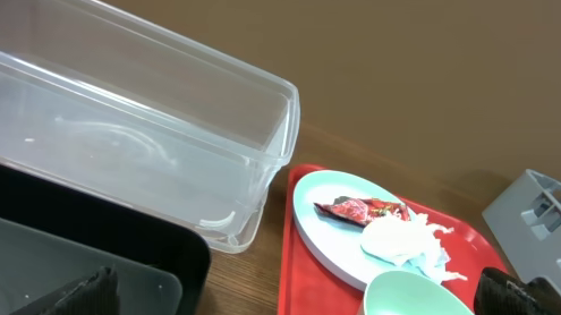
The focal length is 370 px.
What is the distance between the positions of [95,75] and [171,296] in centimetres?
28.5

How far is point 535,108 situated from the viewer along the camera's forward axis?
55.9 centimetres

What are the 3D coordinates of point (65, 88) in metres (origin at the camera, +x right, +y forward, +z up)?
(-0.145, 0.254, 0.046)

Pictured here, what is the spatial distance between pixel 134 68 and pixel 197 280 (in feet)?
0.874

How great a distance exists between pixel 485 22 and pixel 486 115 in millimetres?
147

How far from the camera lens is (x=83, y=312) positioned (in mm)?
82

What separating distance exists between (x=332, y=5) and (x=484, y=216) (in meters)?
0.415

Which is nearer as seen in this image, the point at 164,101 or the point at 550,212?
the point at 164,101

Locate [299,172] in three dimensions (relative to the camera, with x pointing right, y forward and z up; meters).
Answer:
(0.025, 0.463, -0.019)

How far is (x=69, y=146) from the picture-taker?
1.154 feet

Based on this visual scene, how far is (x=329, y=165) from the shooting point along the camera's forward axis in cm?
52.7

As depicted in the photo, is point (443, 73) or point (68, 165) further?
point (443, 73)

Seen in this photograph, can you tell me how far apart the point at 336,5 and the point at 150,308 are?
1.497 ft

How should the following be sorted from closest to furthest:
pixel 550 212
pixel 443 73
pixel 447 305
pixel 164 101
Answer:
pixel 447 305 < pixel 164 101 < pixel 550 212 < pixel 443 73

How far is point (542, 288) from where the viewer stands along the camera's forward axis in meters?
0.443

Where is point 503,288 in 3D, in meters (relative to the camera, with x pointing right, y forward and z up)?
(0.051, 0.080, -0.030)

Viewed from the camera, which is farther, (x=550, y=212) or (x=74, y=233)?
(x=550, y=212)

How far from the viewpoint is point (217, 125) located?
1.479ft

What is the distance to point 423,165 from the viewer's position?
63.5 centimetres

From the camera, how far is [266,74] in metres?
0.421

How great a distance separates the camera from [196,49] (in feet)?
1.344

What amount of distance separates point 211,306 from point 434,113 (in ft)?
1.541

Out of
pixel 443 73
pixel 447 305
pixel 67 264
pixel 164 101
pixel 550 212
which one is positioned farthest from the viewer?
pixel 443 73
